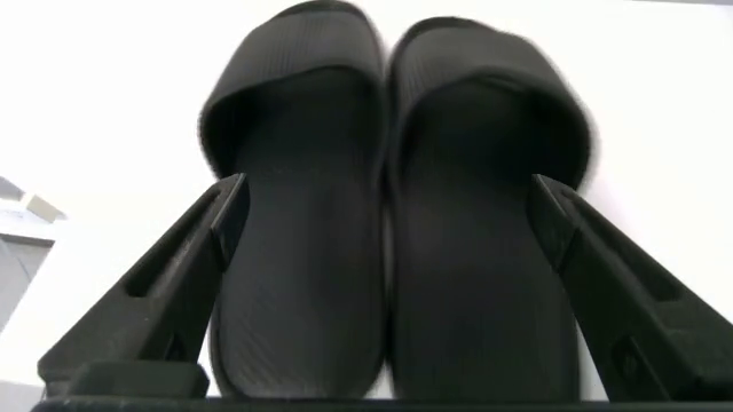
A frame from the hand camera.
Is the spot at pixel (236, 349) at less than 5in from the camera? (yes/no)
No
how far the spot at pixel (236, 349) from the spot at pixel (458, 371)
3.9in
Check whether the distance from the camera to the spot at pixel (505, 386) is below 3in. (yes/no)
No
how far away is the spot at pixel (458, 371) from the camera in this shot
6.4in
